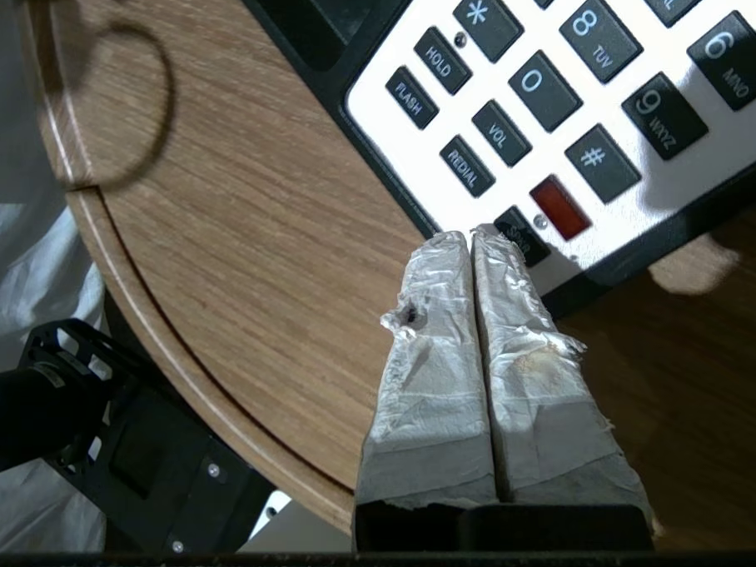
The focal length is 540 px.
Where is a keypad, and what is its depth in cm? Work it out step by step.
Position in the image: (539, 86)
Endpoints: (524, 65), (565, 118)
Size in the image = √((565 - 524)² + (118 - 65)²) = 67 px
True size ≈ 1.5 cm
Distance from the camera = focal length · true size / size in the image = 540 · 1.5 / 67 = 12.1 cm
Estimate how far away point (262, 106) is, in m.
0.197
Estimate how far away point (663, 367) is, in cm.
15.6
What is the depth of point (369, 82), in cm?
13.6
